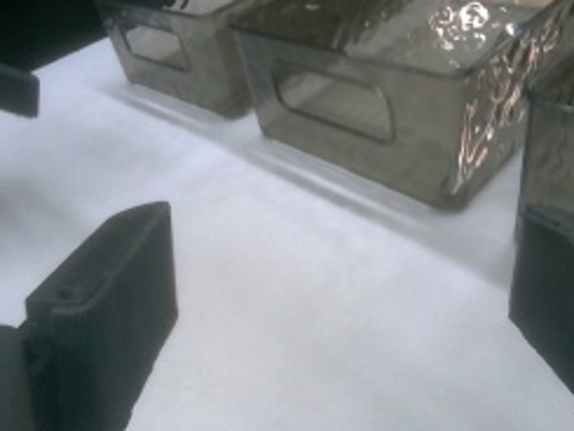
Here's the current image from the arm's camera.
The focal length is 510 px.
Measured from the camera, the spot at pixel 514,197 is 25.4 centimeters away.
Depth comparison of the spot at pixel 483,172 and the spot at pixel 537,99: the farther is the spot at pixel 483,172.
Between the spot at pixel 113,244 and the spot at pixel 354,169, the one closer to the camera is the spot at pixel 113,244.
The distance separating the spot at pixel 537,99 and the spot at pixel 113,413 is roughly 17.4 centimeters.
